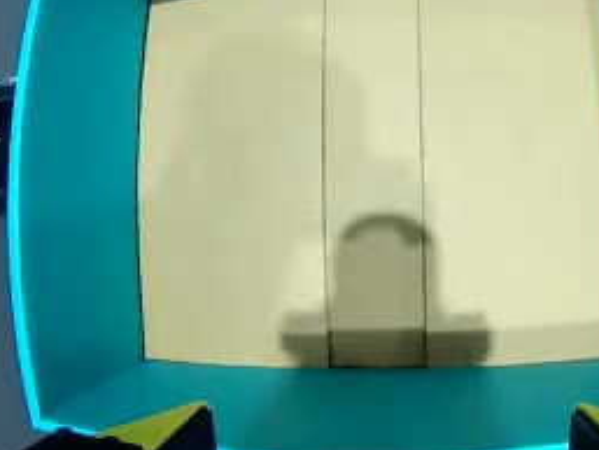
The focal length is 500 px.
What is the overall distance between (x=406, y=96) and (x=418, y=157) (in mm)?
43

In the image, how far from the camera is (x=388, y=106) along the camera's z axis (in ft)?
1.072

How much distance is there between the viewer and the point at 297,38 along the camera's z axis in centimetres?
33.9

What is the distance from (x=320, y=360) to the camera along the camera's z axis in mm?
335

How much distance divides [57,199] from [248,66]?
163 millimetres

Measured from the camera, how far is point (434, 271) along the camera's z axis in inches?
12.61

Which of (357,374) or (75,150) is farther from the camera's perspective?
(357,374)

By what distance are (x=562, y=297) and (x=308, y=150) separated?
0.204 meters

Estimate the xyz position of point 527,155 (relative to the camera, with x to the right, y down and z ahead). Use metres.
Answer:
(0.154, -0.049, 0.308)

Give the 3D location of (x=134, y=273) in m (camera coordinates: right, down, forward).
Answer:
(-0.127, 0.035, 0.359)

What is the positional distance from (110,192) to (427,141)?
221 millimetres

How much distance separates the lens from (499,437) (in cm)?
19.7

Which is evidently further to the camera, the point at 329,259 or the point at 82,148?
the point at 329,259

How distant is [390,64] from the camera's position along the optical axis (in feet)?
1.070

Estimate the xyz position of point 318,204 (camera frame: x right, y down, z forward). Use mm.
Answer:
(12, -14, 336)

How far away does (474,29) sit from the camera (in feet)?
1.031

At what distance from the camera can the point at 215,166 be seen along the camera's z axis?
351 mm

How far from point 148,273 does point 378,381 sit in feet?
0.615

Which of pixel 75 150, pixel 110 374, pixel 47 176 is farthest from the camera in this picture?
pixel 110 374

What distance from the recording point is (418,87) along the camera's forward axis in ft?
1.058

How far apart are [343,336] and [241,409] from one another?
0.100m

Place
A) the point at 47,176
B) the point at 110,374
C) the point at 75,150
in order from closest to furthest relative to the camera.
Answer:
the point at 47,176 → the point at 75,150 → the point at 110,374
